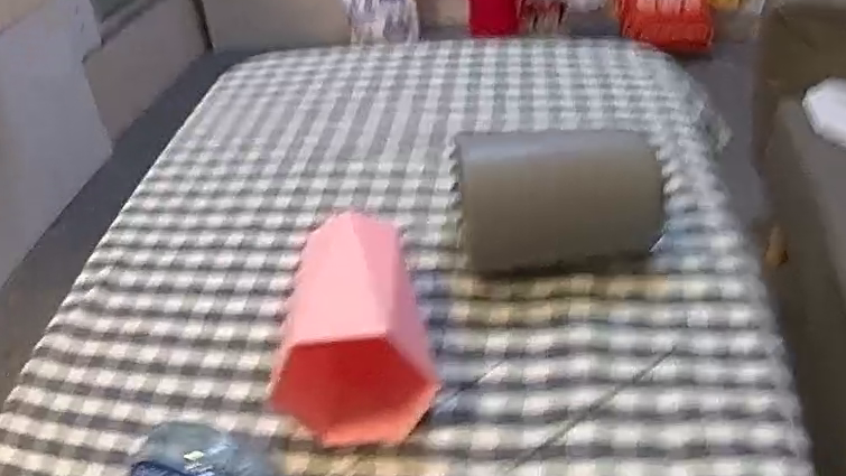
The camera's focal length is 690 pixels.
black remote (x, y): not in view
grip width for the pink faceted cup: 6 cm
pixel of the grey cylinder: (560, 198)
